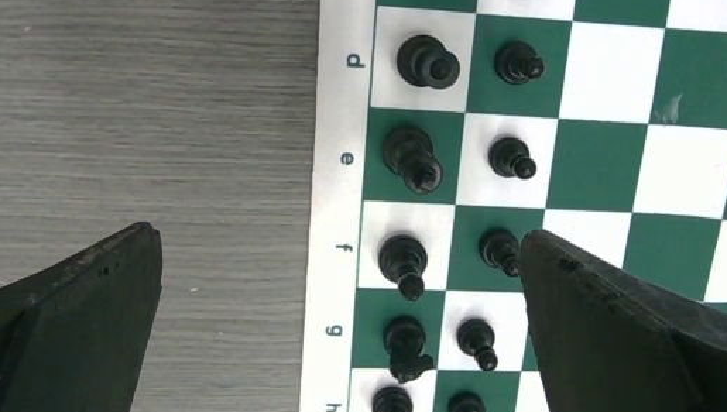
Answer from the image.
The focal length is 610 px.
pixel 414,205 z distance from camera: 0.243 m
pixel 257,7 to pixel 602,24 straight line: 0.128 m
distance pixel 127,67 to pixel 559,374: 0.177 m
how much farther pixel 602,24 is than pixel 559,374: 0.105 m
